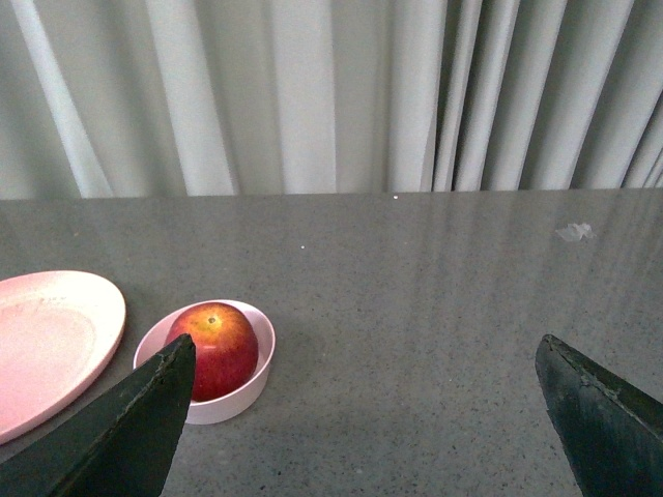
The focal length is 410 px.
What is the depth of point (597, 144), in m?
0.679
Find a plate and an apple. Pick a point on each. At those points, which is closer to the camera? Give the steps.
Plate: at (60, 316), depth ≈ 44.8 cm
Apple: at (222, 333), depth ≈ 33.4 cm
Comparison: 33.4 < 44.8
Answer: apple
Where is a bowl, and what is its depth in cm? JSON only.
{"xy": [212, 411], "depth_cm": 32.8}
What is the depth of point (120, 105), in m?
0.643
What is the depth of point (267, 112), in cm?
66.2
